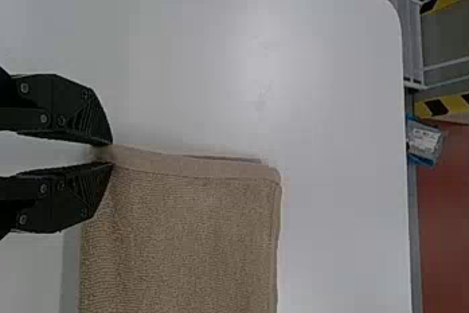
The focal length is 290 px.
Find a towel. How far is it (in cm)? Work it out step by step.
Position in the image: (187, 241)
Edges: (82, 229), (278, 235)
Span in pixels = sqrt((278 - 82)**2 + (235 - 229)**2) = 196 px
Real span ~ 16.7 cm
Depth = focal length * real span / span in pixels = 290 * 16.7 / 196 = 24.7 cm
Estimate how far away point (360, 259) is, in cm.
33.5
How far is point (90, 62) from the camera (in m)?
0.220
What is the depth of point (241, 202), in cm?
25.7
